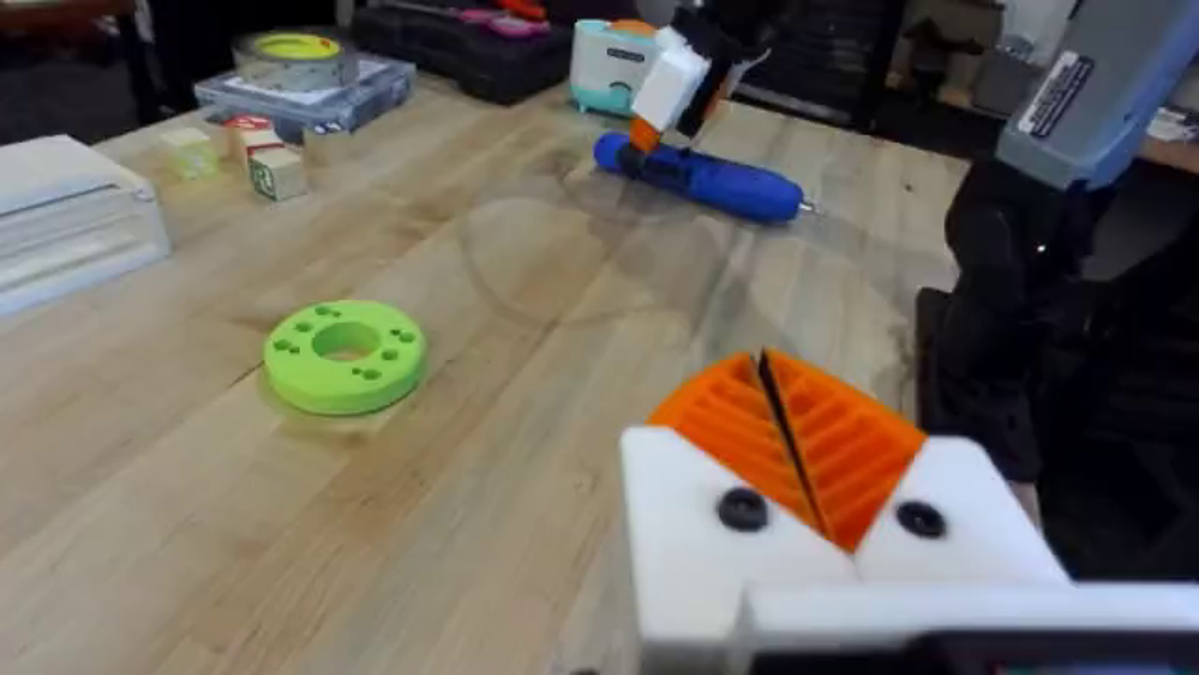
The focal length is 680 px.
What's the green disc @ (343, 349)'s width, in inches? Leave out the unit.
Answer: 3.4
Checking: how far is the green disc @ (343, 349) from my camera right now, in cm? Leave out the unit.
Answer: 41.7
